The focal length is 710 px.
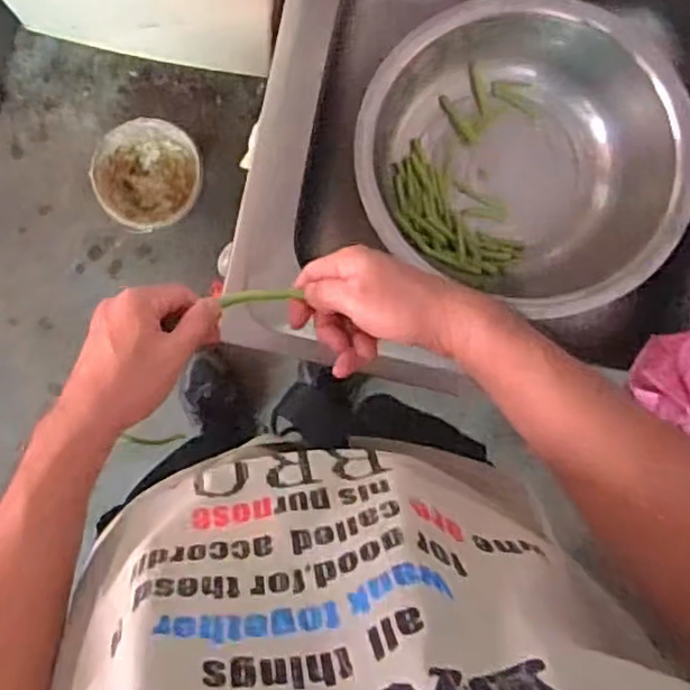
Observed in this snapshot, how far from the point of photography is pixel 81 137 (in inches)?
55.16

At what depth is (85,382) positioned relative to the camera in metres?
0.458

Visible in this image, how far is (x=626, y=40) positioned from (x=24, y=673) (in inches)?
32.21

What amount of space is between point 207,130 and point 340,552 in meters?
1.266

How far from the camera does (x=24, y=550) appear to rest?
16.19 inches

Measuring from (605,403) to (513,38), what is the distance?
616mm

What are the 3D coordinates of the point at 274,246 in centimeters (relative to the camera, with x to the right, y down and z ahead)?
(-7.3, -10.1, 68.6)

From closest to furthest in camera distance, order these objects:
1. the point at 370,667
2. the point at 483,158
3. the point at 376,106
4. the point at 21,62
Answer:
the point at 370,667
the point at 376,106
the point at 483,158
the point at 21,62

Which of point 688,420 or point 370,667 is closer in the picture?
point 370,667

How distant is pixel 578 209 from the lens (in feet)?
2.917

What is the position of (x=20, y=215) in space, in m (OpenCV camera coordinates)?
(-0.717, -0.286, 1.431)

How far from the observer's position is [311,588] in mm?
349

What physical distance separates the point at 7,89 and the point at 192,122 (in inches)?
16.63

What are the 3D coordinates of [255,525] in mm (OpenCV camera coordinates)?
(-52, 91, 396)

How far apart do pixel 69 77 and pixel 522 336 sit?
1.320m

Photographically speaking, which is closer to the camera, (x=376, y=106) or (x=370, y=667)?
(x=370, y=667)

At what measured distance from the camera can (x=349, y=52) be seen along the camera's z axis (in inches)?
32.68

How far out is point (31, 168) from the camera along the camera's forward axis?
1.414 metres

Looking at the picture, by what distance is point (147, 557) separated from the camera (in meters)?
0.375

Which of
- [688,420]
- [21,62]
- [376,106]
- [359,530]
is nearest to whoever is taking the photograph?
[359,530]

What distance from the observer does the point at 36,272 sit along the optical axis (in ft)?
4.790

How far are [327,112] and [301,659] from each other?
682 mm

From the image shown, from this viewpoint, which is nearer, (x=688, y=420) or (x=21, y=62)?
(x=688, y=420)
